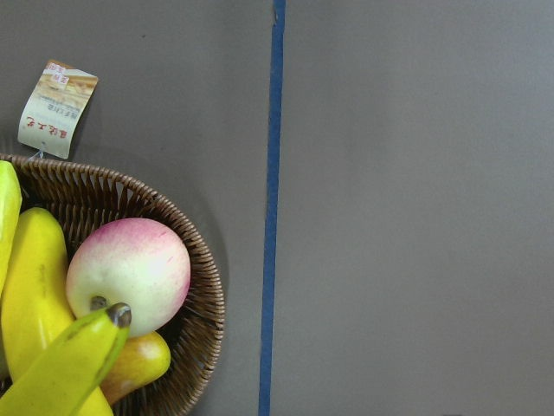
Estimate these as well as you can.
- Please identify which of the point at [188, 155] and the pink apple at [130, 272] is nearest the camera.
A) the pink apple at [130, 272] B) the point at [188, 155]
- A
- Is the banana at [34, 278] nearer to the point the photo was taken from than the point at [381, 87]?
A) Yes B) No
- A
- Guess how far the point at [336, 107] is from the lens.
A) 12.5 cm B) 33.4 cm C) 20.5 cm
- B
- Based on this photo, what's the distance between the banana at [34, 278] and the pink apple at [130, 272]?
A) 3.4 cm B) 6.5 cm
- B
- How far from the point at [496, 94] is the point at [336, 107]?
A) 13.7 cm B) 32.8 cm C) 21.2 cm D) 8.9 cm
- A
